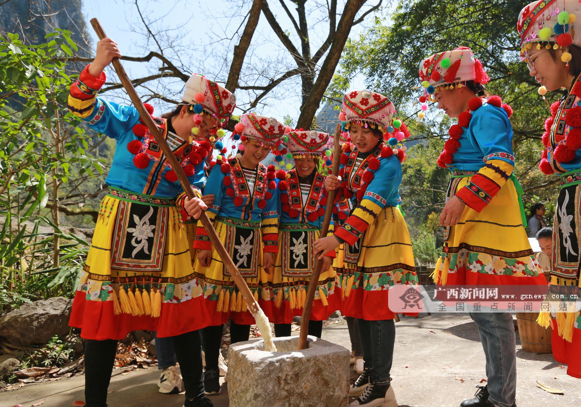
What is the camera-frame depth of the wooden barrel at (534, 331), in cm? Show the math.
Edges: (533, 312), (533, 352)
Actual size across the view: about 34.1 cm
Size in pixels = 352 - 312 = 40 px
Focal length: about 430 px
Depth = focal length * actual size / size in pixels = 430 * 34.1 / 40 = 366.6 cm
